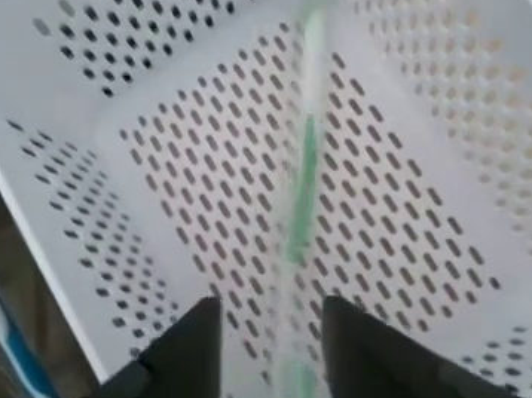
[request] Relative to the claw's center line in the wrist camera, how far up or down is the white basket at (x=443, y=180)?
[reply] Just 0.3 in up.
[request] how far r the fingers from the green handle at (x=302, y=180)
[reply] It measures 4.3 in.
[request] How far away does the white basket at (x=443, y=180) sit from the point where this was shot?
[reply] Roughly 7.7 in from the viewpoint.
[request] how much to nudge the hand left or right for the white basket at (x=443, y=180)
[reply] My estimate is 3.1 in right.
